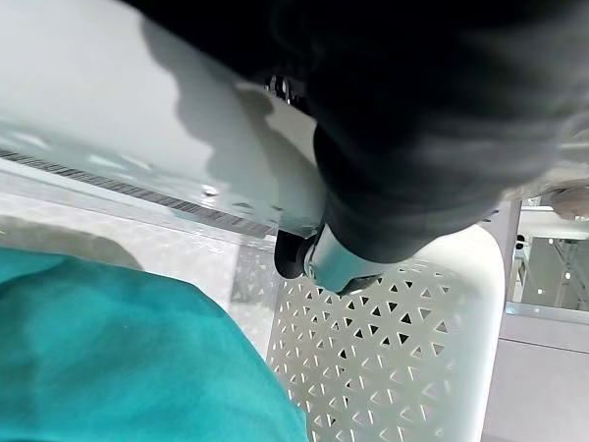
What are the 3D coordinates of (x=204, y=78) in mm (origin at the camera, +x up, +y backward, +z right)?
(29, -65, -18)

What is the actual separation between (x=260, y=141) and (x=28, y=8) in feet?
0.143

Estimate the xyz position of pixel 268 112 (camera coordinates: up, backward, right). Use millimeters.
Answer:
(25, -73, -6)

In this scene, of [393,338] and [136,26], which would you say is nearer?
[136,26]

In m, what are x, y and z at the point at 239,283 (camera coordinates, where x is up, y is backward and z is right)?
(-0.047, -0.226, -0.042)

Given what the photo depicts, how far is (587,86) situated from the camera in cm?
4.6

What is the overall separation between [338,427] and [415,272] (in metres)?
0.117

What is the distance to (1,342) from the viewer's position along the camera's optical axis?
0.088 m

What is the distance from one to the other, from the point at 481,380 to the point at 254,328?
6.19 inches

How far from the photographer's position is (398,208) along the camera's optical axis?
66 millimetres

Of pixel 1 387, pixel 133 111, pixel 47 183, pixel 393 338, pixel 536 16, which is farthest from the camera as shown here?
pixel 393 338

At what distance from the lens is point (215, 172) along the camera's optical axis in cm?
7.4

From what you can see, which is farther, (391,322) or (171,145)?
(391,322)

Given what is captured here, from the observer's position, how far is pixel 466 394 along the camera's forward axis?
0.489 ft

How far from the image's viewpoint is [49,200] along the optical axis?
14.0 centimetres

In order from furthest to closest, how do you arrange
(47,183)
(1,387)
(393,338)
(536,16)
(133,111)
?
1. (393,338)
2. (47,183)
3. (1,387)
4. (133,111)
5. (536,16)

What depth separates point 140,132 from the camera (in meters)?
0.063

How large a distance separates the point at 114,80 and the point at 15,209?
0.371 ft

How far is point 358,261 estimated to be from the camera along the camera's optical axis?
0.091 meters

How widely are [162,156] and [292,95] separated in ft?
0.123

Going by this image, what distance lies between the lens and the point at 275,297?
24.8 centimetres

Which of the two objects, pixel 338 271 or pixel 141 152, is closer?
pixel 141 152

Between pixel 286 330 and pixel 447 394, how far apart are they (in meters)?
0.121
